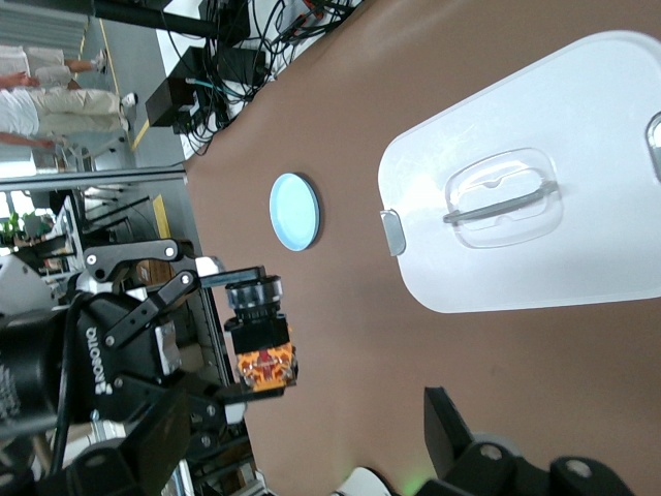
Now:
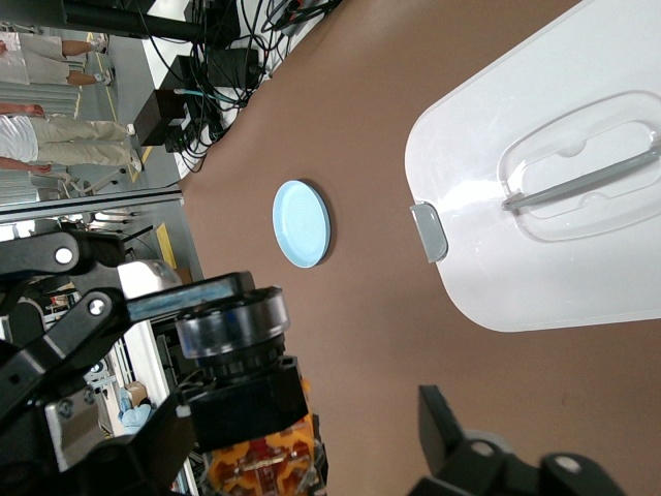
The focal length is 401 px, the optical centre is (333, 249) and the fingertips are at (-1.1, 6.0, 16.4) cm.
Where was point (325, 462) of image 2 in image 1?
[296, 367]
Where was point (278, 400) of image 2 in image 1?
[274, 332]
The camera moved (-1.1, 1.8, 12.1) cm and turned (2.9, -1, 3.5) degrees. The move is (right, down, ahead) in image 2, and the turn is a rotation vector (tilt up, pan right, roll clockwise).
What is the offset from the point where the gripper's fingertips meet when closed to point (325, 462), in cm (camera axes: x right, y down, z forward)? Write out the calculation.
Match in image 1: (296, 367)
Lens distortion: small
Without the rotation = (296, 367) rotated by (-2.9, 1, -3.5) degrees = (310, 391)
Shift in y = 391 − 462 = -71 px
Pixels from centre = 391 − 249 = 142 px
Depth = (focal length × move down − pixels from centre × move ahead) ÷ shift = (401 × 1.8 − 142 × 12.1) ÷ (-71) = (721.8 − 1718.2) ÷ (-71) = -996.4 ÷ (-71) = 14.0 cm
Right of the camera = (x − centre x) × depth ÷ focal length = (325 − 333) × 14.0 ÷ 401 = -0.3 cm
Down from the camera = (y − centre y) × depth ÷ focal length = (462 − 249) × 14.0 ÷ 401 = 7.4 cm
Offset = (right, down, depth) − fingertips = (-0.3, 7.4, 14.0) − (-1.1, 6.0, 16.4) = (0.8, 1.4, -2.4) cm
Between the fingers? maybe
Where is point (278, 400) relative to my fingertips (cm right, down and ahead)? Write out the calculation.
Match in image 1: (274, 332)
Lens distortion: small
Without the rotation = (274, 332) rotated by (-2.9, 1, -3.5) degrees = (286, 356)
Shift in y = 356 − 400 = -44 px
Pixels from centre = 356 − 249 = 107 px
Depth = (focal length × move down − pixels from centre × move ahead) ÷ shift = (401 × 1.8 − 107 × 12.1) ÷ (-44) = (721.8 − 1294.7) ÷ (-44) = -572.9 ÷ (-44) = 13.0 cm
Right of the camera = (x − centre x) × depth ÷ focal length = (278 − 333) × 13.0 ÷ 401 = -1.8 cm
Down from the camera = (y − centre y) × depth ÷ focal length = (400 − 249) × 13.0 ÷ 401 = 4.9 cm
Offset = (right, down, depth) − fingertips = (-1.8, 4.9, 13.0) − (-1.1, 6.0, 16.4) = (-0.7, -1.1, -3.4) cm
Between the fingers? maybe
